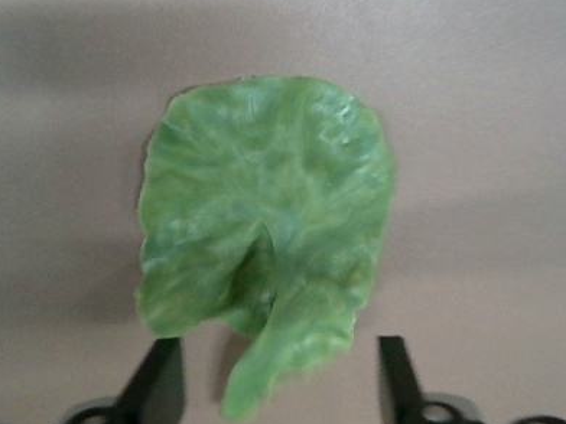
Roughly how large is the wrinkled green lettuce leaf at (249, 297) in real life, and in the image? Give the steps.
Real span: about 12.9 cm
Opposite edges: (231, 418), (284, 78)
Span in pixels = sqrt((284 - 231)^2 + (418 - 78)^2) = 344 px
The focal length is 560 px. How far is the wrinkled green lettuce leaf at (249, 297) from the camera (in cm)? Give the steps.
Distance from the camera = focal length * real span / span in pixels = 560 * 12.9 / 344 = 21.0 cm
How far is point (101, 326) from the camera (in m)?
0.22
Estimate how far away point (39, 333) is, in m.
0.22
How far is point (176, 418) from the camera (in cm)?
15.4
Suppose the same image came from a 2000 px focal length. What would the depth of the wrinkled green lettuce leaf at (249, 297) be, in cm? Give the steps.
Distance from the camera = focal length * real span / span in pixels = 2000 * 12.9 / 344 = 75.0 cm
